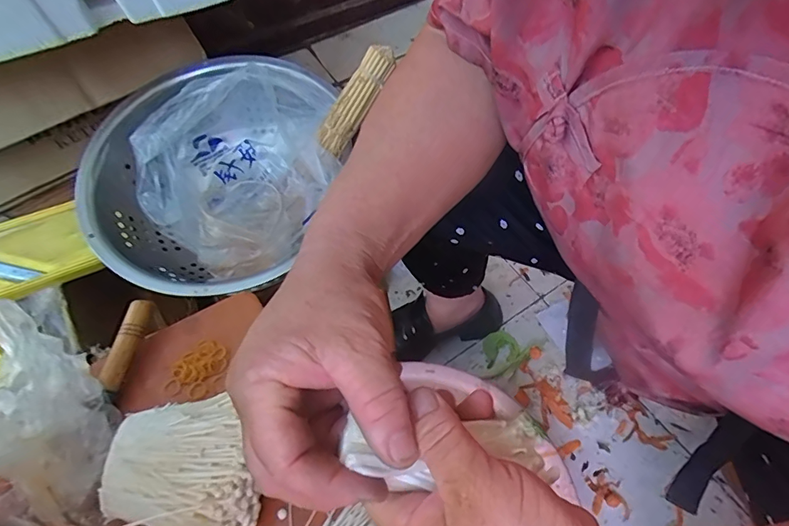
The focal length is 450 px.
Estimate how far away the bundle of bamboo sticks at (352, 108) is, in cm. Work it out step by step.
Endpoints: (387, 45), (326, 151)
True size: about 15.6 cm
Size in the image = sqrt((387 - 326)^2 + (151 - 45)^2) = 122 px
Distance from the camera = focal length * true size / size in the image = 450 * 15.6 / 122 = 57.5 cm
